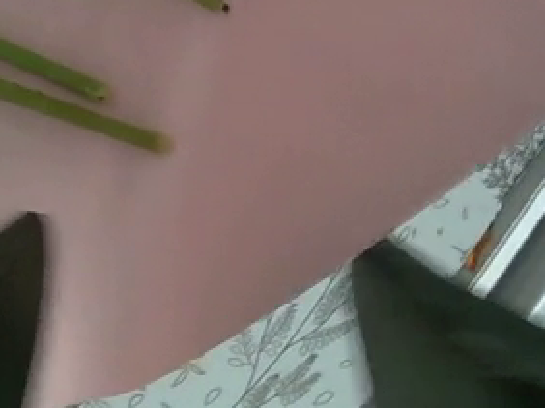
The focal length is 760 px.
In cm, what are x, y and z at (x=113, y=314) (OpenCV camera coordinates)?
(-4.7, 3.2, 22.1)

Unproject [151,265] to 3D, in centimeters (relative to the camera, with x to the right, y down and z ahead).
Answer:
(-3.6, 1.8, 22.2)

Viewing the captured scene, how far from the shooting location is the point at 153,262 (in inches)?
8.73

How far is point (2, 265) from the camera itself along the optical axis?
0.110 metres

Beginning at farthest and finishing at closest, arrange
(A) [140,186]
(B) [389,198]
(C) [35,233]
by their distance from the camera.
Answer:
(B) [389,198], (A) [140,186], (C) [35,233]

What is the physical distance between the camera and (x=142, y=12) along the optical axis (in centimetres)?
20.4

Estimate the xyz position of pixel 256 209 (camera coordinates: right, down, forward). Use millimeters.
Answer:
(-5, 1, 228)

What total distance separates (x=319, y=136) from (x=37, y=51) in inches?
3.40

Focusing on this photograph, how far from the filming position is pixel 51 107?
20.0cm

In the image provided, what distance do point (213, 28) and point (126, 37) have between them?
25 mm

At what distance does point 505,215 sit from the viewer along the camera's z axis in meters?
0.259

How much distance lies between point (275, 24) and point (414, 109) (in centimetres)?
5.2

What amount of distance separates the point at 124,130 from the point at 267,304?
0.070 metres

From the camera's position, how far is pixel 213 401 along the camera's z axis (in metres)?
0.238

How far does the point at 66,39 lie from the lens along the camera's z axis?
0.653 feet

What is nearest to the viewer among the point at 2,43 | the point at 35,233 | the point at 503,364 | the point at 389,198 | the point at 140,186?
the point at 503,364

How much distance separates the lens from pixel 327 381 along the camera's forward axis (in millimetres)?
250

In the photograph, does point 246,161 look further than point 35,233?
Yes

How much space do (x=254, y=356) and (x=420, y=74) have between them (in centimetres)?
10.1

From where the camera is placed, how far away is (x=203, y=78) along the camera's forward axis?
0.215m

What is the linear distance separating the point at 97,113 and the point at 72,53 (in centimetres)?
1.8

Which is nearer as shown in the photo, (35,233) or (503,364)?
(503,364)

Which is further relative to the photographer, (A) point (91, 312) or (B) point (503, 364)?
(A) point (91, 312)
